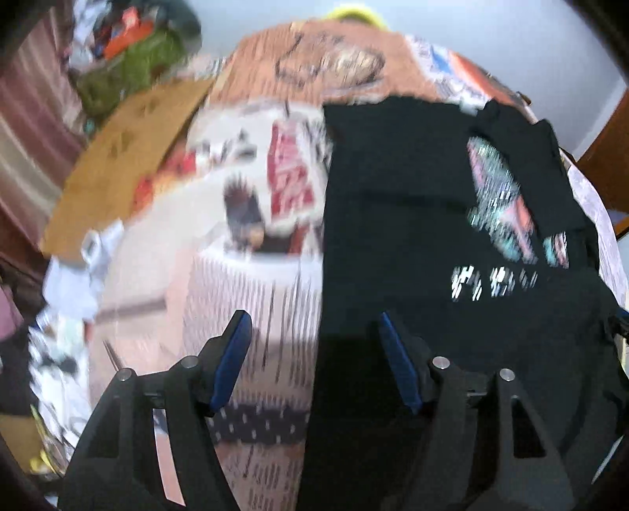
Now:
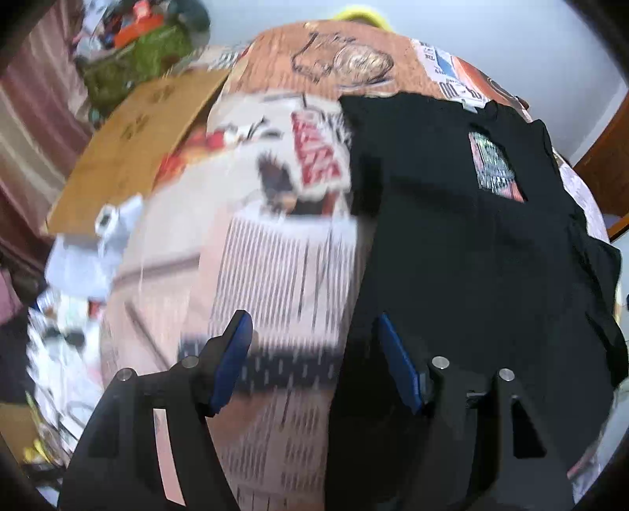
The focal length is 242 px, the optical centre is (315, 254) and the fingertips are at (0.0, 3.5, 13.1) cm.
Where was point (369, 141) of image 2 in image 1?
[351, 155]
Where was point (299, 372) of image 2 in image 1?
[263, 425]
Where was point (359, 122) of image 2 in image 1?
[341, 134]
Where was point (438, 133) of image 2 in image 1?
[430, 142]
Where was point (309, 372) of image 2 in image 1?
[272, 425]
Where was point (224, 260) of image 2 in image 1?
[189, 303]
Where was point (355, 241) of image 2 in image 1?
[322, 284]
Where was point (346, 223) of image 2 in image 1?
[315, 263]
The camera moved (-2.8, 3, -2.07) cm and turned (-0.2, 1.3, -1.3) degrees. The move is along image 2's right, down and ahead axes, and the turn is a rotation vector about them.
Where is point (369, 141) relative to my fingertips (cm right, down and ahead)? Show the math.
Match in image 1: (351, 155)
Lens distortion: too large to triangulate
Depth ≈ 22.1 cm
Right of the camera ≈ 5.5 cm
Down from the camera ≈ -11.4 cm
From the fingertips = (right, down, depth) − fingertips = (5.5, -11.4, 22.1) − (0.0, 3.5, 13.1) = (5.5, -14.9, 9.0) cm
Would the fingertips close on that exact spot? no
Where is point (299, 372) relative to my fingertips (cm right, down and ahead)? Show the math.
Match in image 1: (263, 425)
Lens distortion: too large to triangulate
Depth ≈ 13.9 cm
Right of the camera ≈ -1.0 cm
Down from the camera ≈ 7.5 cm
From the fingertips = (right, down, depth) − fingertips = (-1.0, 7.5, 13.9) − (0.0, 3.5, 13.1) = (-1.0, 4.0, 0.8) cm
Would the fingertips close on that exact spot? no
